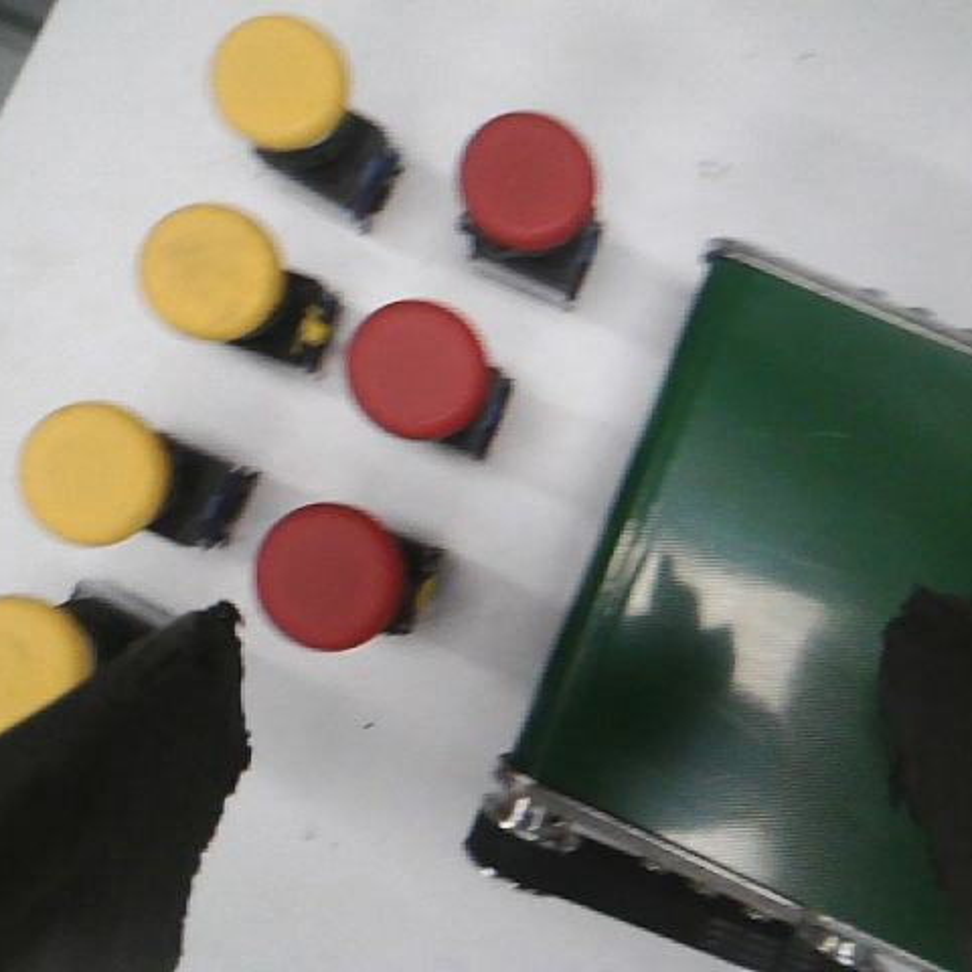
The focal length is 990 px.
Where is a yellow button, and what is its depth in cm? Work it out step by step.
Pixel: (94, 464)
Edges: (21, 473), (171, 473)
Size in the image = 171 - 21 = 150 px
True size ≈ 3.7 cm
Depth = focal length * true size / size in the image = 990 * 3.7 / 150 = 24.4 cm
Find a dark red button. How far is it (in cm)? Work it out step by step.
Pixel: (414, 359)
Edges: (386, 306), (450, 435)
Size in the image = sqrt((450 - 386)^2 + (435 - 306)^2) = 144 px
True size ≈ 3.8 cm
Depth = focal length * true size / size in the image = 990 * 3.8 / 144 = 26.1 cm
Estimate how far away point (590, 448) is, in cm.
32.9
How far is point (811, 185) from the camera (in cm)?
33.8
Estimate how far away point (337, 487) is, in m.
0.328
